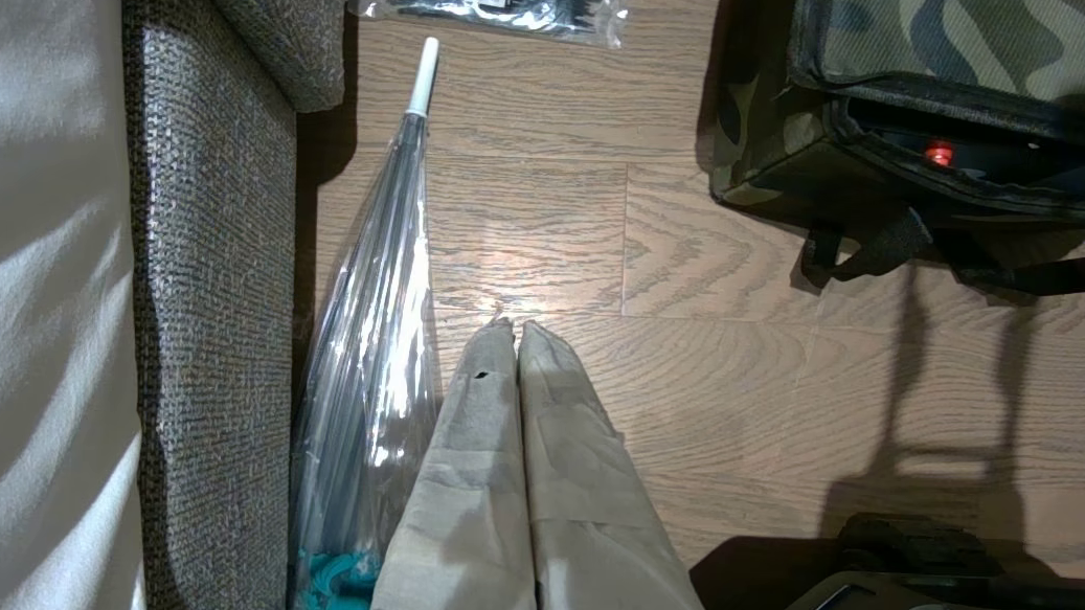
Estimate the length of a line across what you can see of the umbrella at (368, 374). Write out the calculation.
True size ≈ 10.2 cm
Edge pixels: (309, 363), (433, 387)
Size in pixels = √((433 − 309)² + (387 − 363)²) = 126 px
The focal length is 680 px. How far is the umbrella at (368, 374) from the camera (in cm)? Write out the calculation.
Depth = focal length × true size / size in pixels = 680 × 10.2 / 126 = 55.0 cm
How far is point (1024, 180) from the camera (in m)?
0.413
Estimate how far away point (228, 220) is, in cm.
32.9
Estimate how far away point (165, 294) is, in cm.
27.5
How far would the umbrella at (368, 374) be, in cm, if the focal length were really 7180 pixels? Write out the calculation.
Depth = focal length × true size / size in pixels = 7180 × 10.2 / 126 = 581.2 cm
